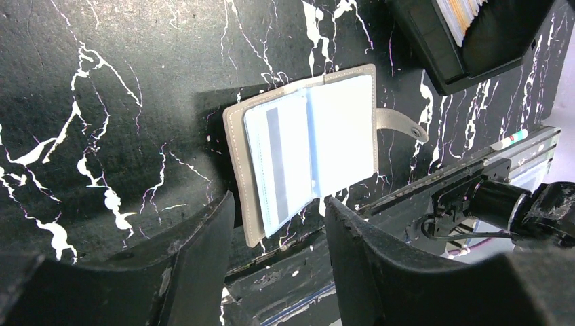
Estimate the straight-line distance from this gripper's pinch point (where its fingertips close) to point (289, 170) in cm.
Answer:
7.4

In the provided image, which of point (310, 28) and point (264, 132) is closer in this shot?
point (264, 132)

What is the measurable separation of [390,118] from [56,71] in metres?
0.268

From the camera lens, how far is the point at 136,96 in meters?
0.170

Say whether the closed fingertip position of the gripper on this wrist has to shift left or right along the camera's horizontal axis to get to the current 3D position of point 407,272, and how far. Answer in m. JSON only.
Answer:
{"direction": "right", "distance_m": 0.025}

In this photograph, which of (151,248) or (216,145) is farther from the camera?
(216,145)

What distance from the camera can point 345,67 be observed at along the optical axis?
0.246 meters

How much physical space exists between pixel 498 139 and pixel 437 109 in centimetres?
18.7

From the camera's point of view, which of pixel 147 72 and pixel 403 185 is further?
pixel 403 185

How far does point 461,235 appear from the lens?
424 millimetres

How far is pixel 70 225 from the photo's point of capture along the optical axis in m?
0.170

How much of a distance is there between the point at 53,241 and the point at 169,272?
0.148 m

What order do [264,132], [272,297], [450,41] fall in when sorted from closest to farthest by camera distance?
[264,132], [450,41], [272,297]

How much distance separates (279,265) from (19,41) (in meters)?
0.238

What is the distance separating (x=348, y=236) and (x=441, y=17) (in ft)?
0.704

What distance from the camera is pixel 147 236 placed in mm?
197

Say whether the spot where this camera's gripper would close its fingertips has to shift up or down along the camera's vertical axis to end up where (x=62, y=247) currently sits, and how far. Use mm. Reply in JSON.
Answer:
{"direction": "down", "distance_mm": 31}

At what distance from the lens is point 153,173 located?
0.615ft

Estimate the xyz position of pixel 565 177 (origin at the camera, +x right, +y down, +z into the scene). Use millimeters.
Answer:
(558, 23, 572)

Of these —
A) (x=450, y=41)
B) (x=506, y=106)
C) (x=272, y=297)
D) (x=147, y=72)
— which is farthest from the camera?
(x=506, y=106)

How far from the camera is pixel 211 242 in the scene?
10.4 cm

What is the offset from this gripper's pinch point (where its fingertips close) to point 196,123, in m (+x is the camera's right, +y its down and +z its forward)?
(-0.054, -0.045, 0.044)

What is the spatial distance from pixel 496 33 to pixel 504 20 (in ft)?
0.058

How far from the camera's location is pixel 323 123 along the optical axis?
0.236 m

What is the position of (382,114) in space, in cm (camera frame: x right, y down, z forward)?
(9.7, -5.0, 28.5)

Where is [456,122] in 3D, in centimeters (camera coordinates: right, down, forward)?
(21.9, -5.4, 36.5)

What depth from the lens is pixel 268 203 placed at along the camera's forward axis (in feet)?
0.684
